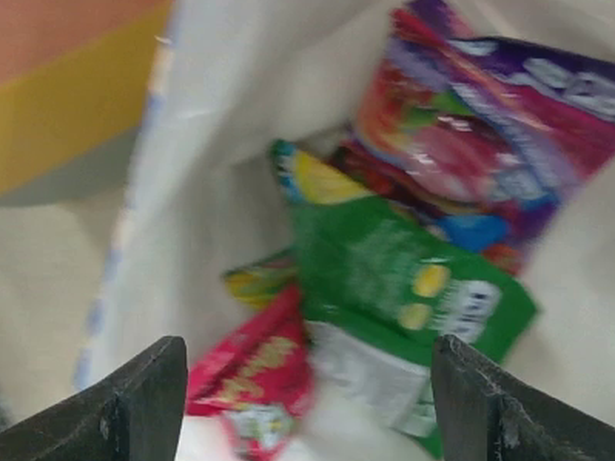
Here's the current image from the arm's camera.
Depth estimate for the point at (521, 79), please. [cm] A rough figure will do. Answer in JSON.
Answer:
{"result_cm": 31}
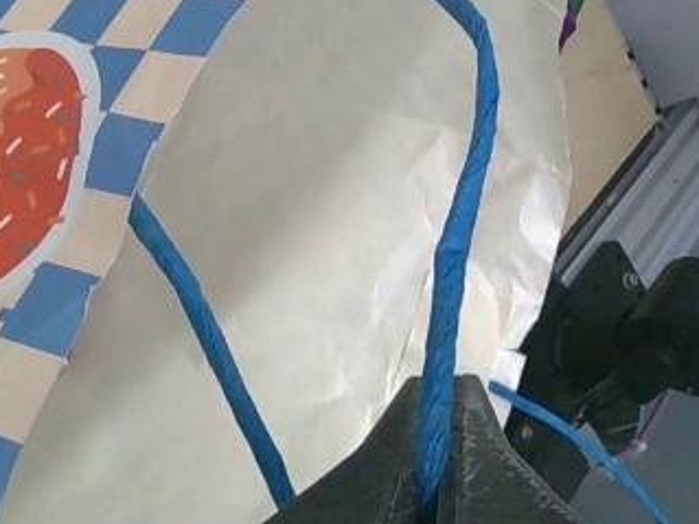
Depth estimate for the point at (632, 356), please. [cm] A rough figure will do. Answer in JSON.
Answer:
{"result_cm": 54}
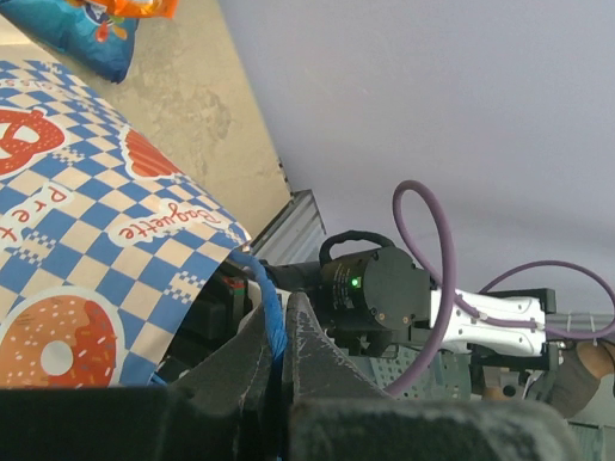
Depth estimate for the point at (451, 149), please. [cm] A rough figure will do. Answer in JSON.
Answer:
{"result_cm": 73}
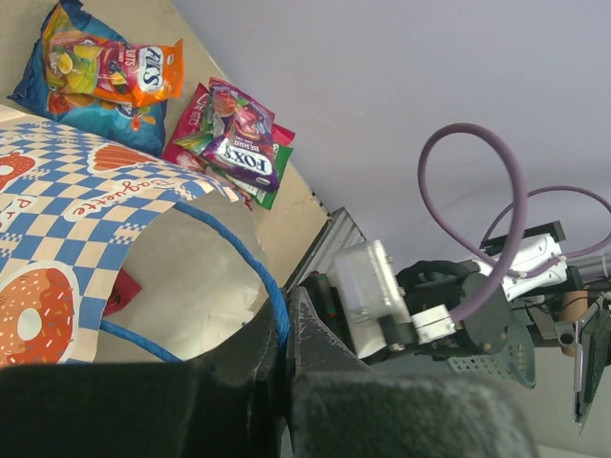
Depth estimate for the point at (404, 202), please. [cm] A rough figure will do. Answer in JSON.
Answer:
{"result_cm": 78}
